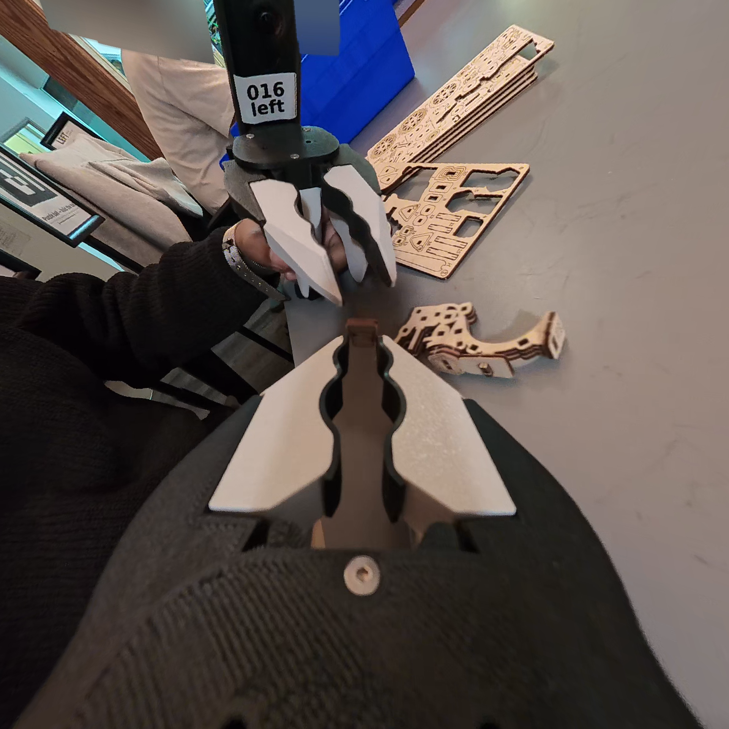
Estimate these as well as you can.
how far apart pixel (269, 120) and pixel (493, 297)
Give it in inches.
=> approx 7.8 inches
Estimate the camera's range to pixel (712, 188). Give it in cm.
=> I'd estimate 13.2 centimeters.
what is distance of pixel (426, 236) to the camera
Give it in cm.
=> About 22.8 centimeters.
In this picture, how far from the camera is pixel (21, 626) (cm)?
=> It's about 17.2 centimeters away.
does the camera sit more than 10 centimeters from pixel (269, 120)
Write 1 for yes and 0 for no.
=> 1
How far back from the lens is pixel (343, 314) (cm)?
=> 25.9 centimeters, roughly.
